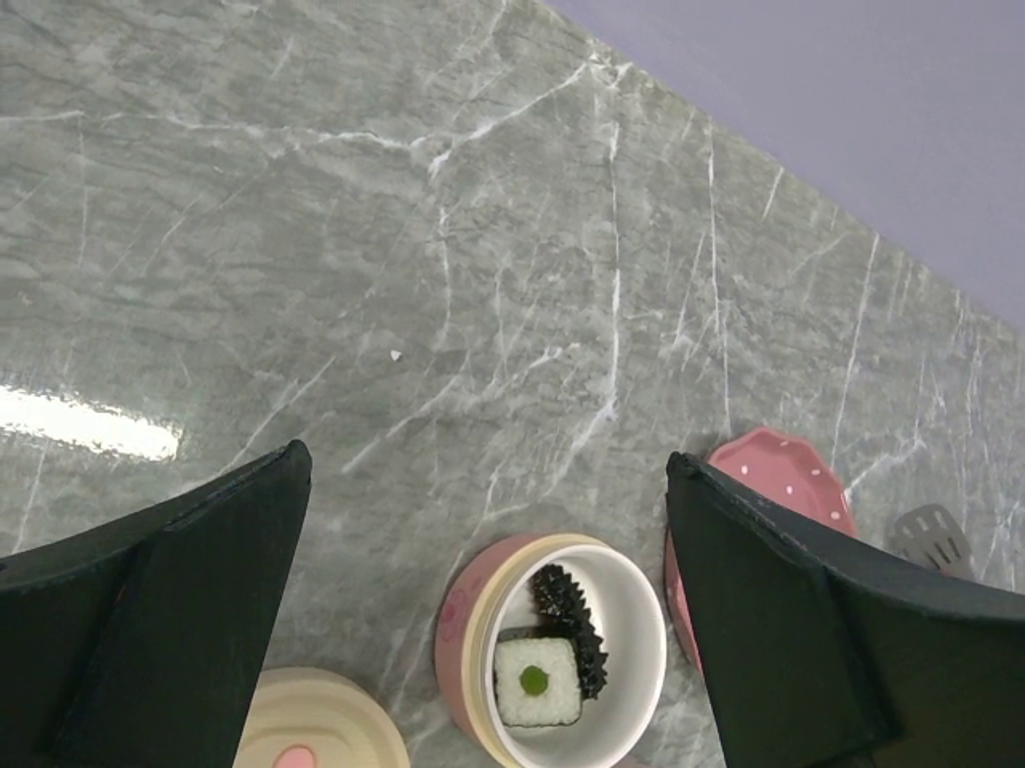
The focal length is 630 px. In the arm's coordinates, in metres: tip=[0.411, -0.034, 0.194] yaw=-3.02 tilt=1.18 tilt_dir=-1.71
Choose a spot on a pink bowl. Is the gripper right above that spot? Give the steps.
Pink bowl: pixel (777, 464)
Spot straight below the gripper: (298, 494)
Gap right in the image ≈ 0.344 m
Gap up in the image ≈ 0.036 m
Image right, in the arm's axes = (cos(yaw), sin(yaw)) = (cos(-3.02), sin(-3.02)) = (-0.993, -0.121)
Image up, in the arm's axes = (-sin(yaw), cos(yaw)) = (0.121, -0.993)
Move = gap right × image right + gap up × image up = 0.344 × (-0.993, -0.121) + 0.036 × (0.121, -0.993) = (-0.337, -0.077) m
Target = tip + move = (0.411, -0.034) + (-0.337, -0.077) = (0.074, -0.111) m
Distance to move = √((-0.337)² + (-0.077)²) = 0.346 m
Lined up (within 0.02 m)? 0.346 ≥ 0.02, so no
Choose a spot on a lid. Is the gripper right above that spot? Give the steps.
Lid: pixel (314, 719)
Spot straight below the gripper: (298, 494)
Gap right in the image ≈ 0.011 m
Gap up in the image ≈ -0.097 m
Image right, in the arm's axes = (cos(yaw), sin(yaw)) = (cos(-3.02), sin(-3.02)) = (-0.993, -0.121)
Image up, in the arm's axes = (-sin(yaw), cos(yaw)) = (0.121, -0.993)
Move = gap right × image right + gap up × image up = 0.011 × (-0.993, -0.121) + (-0.097) × (0.121, -0.993) = (-0.023, 0.095) m
Target = tip + move = (0.411, -0.034) + (-0.023, 0.095) = (0.388, 0.061) m
Distance to move = √((-0.023)² + 0.095²) = 0.098 m
Lined up (within 0.02 m)? 0.098 ≥ 0.02, so no
